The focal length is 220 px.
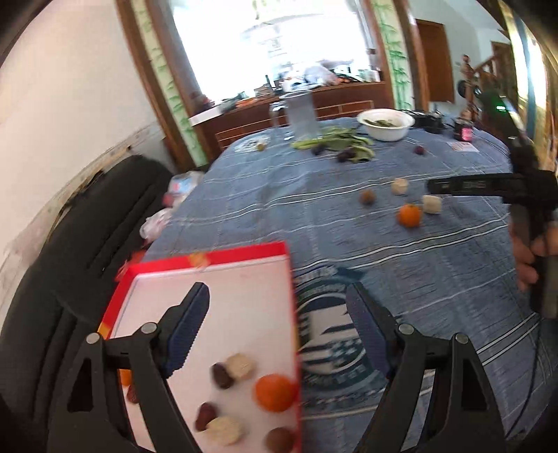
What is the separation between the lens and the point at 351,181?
1.191 feet

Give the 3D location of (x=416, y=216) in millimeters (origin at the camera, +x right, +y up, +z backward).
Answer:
(180, 17, -233)

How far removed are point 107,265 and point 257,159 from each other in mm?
796

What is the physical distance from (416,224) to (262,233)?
22.0 cm

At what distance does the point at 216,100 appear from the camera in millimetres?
1241

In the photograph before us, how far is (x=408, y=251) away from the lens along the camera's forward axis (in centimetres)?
22.2

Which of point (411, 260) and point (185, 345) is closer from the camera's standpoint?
point (185, 345)

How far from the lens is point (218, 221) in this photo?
0.382m

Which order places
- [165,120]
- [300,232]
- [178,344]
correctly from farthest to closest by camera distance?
[165,120]
[300,232]
[178,344]

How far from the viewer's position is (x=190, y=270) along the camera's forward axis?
0.283 m

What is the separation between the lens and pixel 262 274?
0.845 feet

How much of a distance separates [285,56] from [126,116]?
114.9 centimetres

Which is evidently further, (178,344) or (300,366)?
(300,366)

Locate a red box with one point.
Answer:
(209, 260)

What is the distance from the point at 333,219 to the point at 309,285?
11.3 centimetres

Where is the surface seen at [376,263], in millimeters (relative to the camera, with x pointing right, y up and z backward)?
(114, -39, -225)

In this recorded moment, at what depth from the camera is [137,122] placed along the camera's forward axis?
47.16 inches

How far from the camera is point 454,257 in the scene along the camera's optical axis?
0.190 metres
